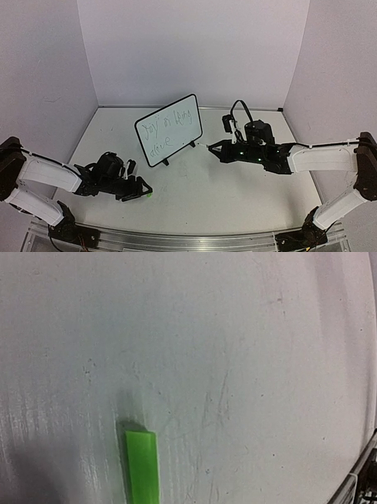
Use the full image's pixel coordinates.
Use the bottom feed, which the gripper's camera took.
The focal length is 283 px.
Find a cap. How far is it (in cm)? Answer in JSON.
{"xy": [143, 475], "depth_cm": 11.0}
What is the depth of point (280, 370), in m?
0.195
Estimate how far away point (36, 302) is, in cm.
8.7
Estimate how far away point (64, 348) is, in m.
0.095
